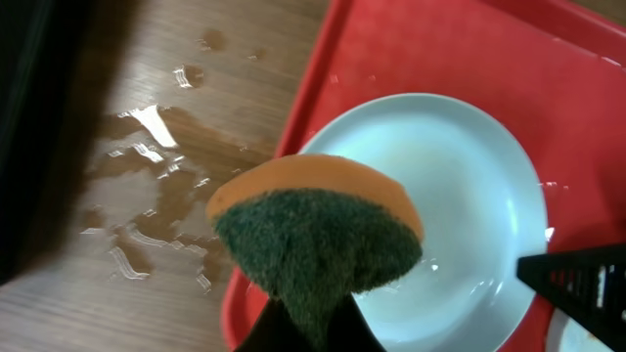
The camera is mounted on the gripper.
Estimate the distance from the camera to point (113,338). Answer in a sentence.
The camera is 20.3 cm from point (113,338).

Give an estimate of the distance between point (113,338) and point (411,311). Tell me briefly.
Somewhere around 19.8 cm.

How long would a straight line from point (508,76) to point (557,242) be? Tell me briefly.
roughly 12.7 cm

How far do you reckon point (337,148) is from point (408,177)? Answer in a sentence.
It's about 5.2 cm.

